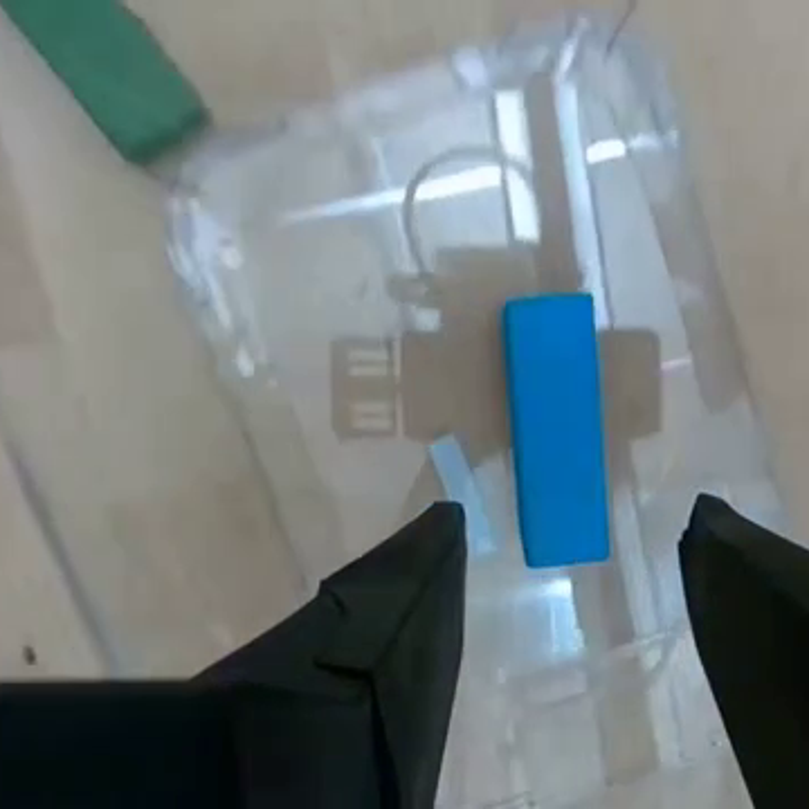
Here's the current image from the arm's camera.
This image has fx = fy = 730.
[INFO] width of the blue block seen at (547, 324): 2 cm
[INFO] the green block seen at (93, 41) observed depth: 18 cm
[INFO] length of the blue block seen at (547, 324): 7 cm
